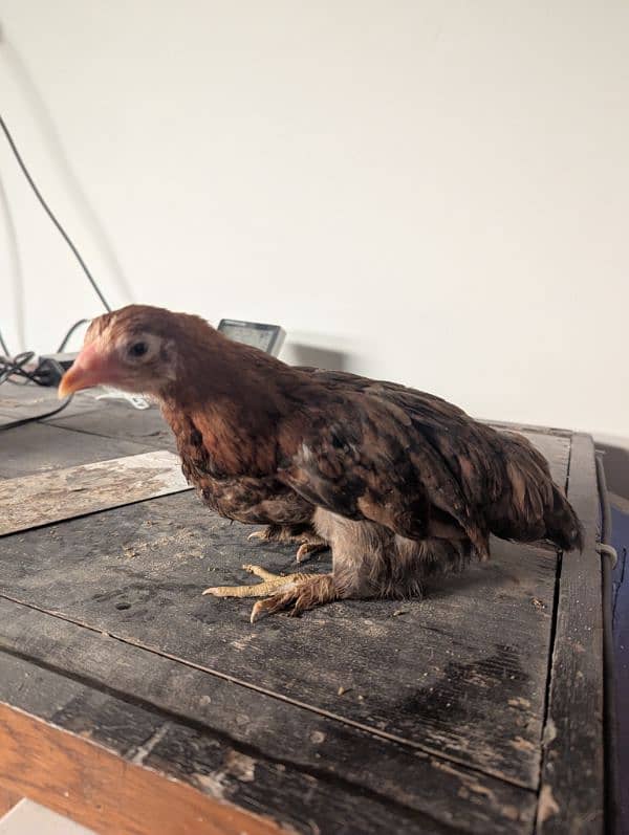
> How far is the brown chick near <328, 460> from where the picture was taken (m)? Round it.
0.30 meters from the camera.
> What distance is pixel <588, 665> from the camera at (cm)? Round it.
Looks like 27 centimeters.
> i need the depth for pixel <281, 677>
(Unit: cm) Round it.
It's roughly 27 centimeters from the lens.
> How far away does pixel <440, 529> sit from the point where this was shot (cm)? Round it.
It's roughly 31 centimeters from the lens.
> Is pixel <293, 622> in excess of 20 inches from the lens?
No.
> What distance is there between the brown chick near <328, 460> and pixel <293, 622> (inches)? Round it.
Close to 3 inches.
